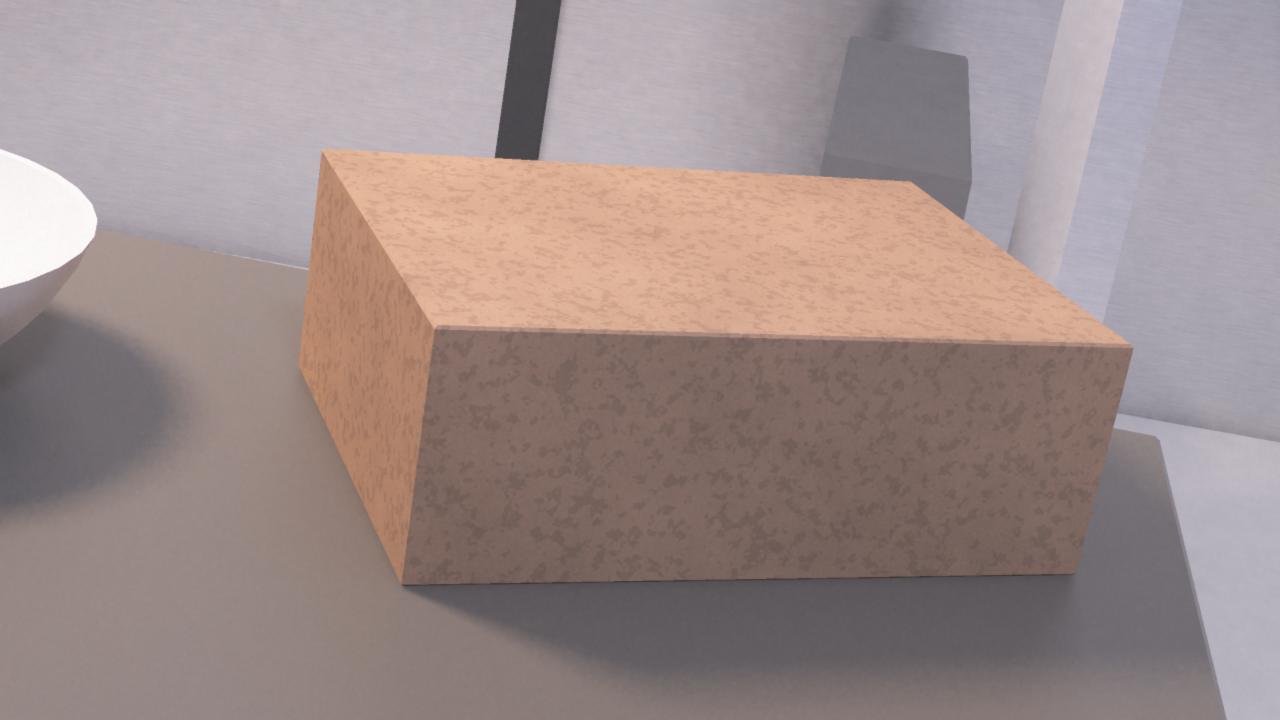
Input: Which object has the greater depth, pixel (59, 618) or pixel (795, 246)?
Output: Pixel (795, 246)
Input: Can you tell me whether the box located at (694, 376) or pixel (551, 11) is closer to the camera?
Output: The box located at (694, 376)
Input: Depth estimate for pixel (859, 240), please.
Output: Around 61.4 centimeters
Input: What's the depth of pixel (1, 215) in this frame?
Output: Around 63.7 centimeters
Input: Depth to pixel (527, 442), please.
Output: Around 51.9 centimeters
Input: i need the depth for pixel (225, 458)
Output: Around 57.5 centimeters
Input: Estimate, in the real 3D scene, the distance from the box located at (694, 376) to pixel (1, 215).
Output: Around 23.5 centimeters
